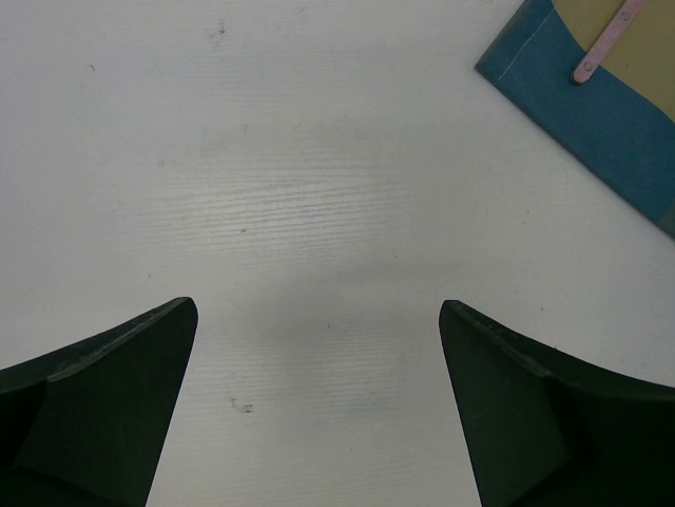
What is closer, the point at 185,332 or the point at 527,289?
the point at 185,332

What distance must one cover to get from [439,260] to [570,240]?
10.2cm

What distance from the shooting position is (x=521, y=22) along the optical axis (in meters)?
0.30

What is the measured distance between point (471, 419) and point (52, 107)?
33.1cm

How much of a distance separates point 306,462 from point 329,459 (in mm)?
17

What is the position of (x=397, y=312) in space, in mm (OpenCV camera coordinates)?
(47, 38, 303)

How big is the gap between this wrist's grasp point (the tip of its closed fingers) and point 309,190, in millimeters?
163

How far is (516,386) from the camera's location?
3.49 inches

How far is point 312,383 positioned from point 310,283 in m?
0.07

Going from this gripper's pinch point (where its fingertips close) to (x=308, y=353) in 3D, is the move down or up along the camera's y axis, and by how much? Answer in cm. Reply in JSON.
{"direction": "down", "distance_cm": 5.0}

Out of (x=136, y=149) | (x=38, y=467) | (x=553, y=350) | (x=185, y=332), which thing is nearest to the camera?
(x=38, y=467)

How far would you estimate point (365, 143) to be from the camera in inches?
11.79

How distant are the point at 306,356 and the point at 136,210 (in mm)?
160

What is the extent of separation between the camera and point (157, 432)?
11.8cm

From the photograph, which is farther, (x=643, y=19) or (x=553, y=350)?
(x=643, y=19)

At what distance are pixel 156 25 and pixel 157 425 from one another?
286mm

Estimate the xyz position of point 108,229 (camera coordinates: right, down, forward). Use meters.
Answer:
(-0.160, -0.022, 0.291)

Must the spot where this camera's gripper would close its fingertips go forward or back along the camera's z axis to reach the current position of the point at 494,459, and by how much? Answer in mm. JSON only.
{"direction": "back", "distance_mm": 48}

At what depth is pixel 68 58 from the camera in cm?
28.8

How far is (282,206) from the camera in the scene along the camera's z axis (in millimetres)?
297

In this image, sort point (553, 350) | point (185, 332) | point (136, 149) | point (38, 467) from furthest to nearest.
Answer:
point (136, 149) > point (185, 332) > point (553, 350) > point (38, 467)

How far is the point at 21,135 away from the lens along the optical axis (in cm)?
28.7

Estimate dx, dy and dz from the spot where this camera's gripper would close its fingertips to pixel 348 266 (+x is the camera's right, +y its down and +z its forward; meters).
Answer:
(0.017, -0.012, 0.151)

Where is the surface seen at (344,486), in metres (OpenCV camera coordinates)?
(0.008, 0.167, 0.304)

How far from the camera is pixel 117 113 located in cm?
29.0

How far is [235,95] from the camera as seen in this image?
29.4 cm

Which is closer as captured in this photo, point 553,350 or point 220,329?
point 553,350
